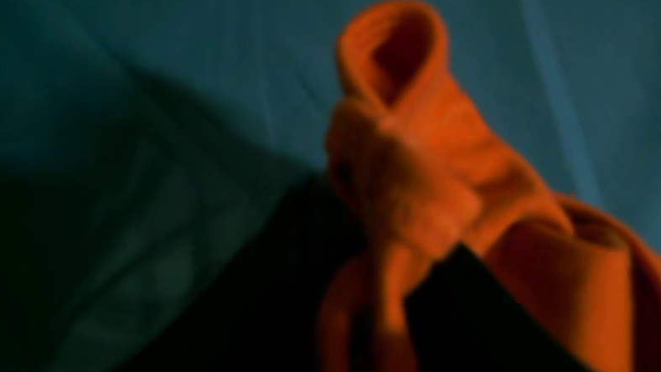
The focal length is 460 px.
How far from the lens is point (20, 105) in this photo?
0.269 metres

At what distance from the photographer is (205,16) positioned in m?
0.261

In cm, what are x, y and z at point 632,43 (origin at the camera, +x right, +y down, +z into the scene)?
(13.7, -6.5, 20.6)

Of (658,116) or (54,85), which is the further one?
(54,85)

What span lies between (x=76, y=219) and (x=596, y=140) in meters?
0.252

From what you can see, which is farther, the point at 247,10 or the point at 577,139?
the point at 247,10

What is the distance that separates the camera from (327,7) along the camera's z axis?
247 millimetres

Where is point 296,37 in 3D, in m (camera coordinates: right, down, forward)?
(-0.016, -0.075, 0.245)

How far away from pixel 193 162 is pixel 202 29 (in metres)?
0.075

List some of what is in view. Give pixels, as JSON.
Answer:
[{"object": "t-shirt", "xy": [406, 171]}]

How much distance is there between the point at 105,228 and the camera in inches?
9.28

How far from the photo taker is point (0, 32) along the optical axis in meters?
0.288

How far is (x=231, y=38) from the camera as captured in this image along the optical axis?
0.832 ft

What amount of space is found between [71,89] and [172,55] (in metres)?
0.060

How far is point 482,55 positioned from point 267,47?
4.26 inches

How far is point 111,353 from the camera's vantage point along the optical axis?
0.214 metres

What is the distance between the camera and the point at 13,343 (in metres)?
0.227
